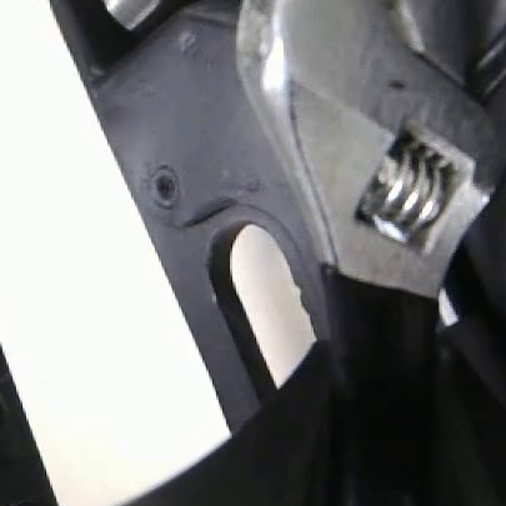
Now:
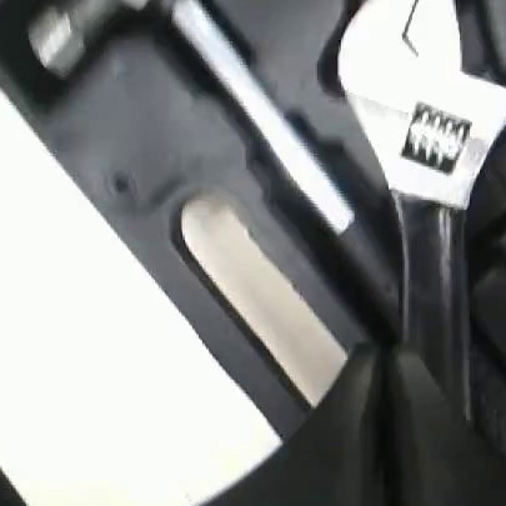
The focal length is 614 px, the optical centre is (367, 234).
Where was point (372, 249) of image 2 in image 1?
hidden
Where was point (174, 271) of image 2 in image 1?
[204, 310]
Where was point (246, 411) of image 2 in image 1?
hidden
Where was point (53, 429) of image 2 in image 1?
[80, 402]
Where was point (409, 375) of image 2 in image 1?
on the gripper
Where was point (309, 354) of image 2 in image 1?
hidden
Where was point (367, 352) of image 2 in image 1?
on the gripper
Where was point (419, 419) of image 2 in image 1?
on the gripper
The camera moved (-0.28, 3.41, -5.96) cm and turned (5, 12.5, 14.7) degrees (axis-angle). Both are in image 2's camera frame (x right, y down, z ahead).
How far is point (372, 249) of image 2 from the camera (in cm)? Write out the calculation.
Match in image 1: hidden, so can't triangulate
Estimated depth ≈ 18.7 cm
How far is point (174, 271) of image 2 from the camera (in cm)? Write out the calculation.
Match in image 1: (204, 310)
Lens distortion: small
Without the rotation = (204, 310) rotated by (-5, -12.5, -14.7) degrees = (82, 435)
Shift in y = 435 − 271 = 164 px
Pixels from centre = 435 − 234 = 201 px
Depth = (focal length × move down − pixels from centre × move ahead) ÷ shift = (614 × 3.41 − 201 × (-5.96)) ÷ 164 = (2093.74 − (-1197.96)) ÷ 164 = 3291.7 ÷ 164 = 20.1 cm
